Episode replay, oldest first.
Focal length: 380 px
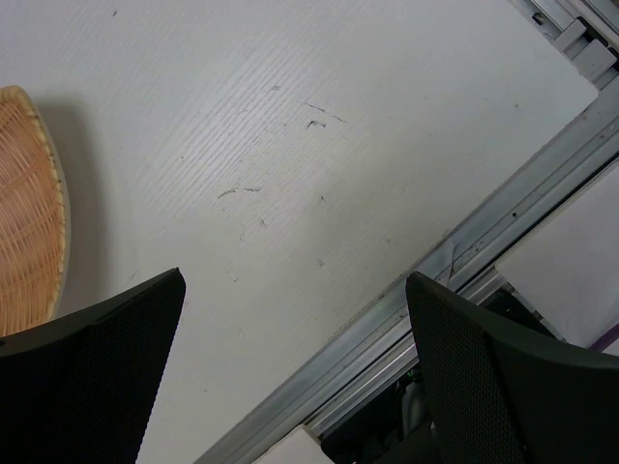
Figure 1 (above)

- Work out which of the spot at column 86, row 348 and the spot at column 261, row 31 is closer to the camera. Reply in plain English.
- Going with the spot at column 86, row 348.
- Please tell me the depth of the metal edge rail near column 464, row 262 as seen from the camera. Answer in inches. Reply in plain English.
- Roughly 11.4 inches from the viewpoint.
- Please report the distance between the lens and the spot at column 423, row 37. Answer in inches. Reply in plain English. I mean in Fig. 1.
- That's 9.9 inches.
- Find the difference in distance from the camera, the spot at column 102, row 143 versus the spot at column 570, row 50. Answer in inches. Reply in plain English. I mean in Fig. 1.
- Close to 2.2 inches.
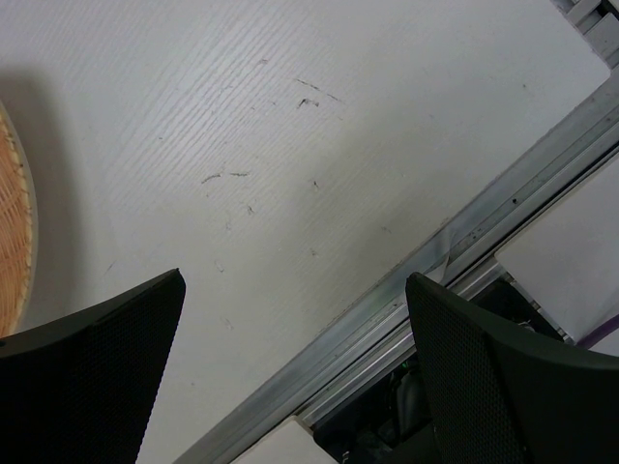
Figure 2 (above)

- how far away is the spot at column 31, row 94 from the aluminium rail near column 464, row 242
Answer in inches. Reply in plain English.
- Around 13.0 inches, point to point.
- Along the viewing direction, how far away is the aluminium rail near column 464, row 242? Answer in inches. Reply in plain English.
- About 10.9 inches from the camera.
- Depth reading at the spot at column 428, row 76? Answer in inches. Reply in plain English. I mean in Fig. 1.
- Roughly 10.0 inches.
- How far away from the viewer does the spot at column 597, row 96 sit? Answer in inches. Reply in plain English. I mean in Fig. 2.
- 9.4 inches, roughly.
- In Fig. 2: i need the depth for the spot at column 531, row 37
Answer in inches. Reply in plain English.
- I'd estimate 8.9 inches.
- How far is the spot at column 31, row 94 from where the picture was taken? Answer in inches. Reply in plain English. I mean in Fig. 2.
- Around 10.5 inches.
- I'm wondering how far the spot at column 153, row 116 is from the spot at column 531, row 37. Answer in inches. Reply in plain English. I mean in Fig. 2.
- About 9.8 inches.
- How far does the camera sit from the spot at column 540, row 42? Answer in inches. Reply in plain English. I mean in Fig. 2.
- 8.9 inches, roughly.
